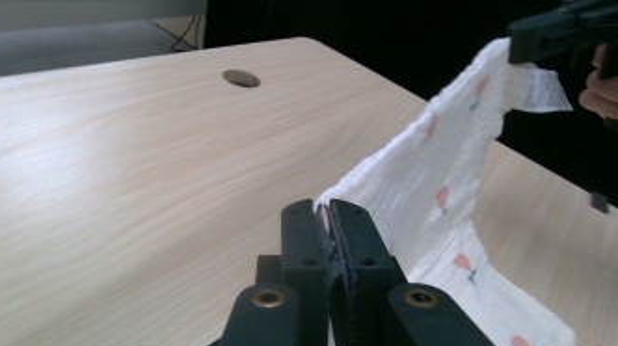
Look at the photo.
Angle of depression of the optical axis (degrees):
34°
